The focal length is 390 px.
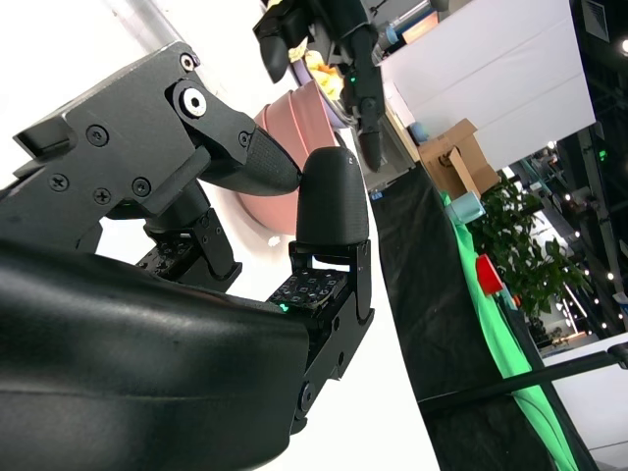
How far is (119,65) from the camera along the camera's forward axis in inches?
10.86

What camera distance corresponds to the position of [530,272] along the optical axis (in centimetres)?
329.7

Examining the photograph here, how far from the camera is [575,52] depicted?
1.985 m

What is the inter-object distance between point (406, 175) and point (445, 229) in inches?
9.39

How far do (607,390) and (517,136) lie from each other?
1.382 metres

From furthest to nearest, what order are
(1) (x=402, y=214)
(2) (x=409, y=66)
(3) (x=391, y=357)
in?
(2) (x=409, y=66), (1) (x=402, y=214), (3) (x=391, y=357)

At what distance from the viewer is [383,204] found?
3.713ft

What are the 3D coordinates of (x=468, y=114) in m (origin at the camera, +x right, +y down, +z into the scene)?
(0.848, -0.689, 2.150)

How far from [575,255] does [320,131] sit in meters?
5.364

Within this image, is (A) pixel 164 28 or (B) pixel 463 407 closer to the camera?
(A) pixel 164 28

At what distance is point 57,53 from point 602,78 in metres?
4.933

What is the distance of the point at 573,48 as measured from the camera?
1971 millimetres

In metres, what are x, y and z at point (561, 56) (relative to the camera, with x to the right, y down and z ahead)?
(1.277, -0.944, 1.992)

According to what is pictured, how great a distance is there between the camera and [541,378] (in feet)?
2.281

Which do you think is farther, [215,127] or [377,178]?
[377,178]

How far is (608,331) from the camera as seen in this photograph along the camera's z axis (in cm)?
452.4

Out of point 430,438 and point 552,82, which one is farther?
point 552,82

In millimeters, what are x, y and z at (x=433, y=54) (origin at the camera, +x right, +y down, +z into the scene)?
(595, -935, 1962)

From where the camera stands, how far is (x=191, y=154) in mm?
86

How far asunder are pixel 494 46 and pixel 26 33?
7.275 feet

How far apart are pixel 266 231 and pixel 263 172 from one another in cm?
24.4

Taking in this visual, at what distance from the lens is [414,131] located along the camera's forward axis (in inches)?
82.88

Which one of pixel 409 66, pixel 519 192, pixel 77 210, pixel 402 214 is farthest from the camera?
pixel 519 192
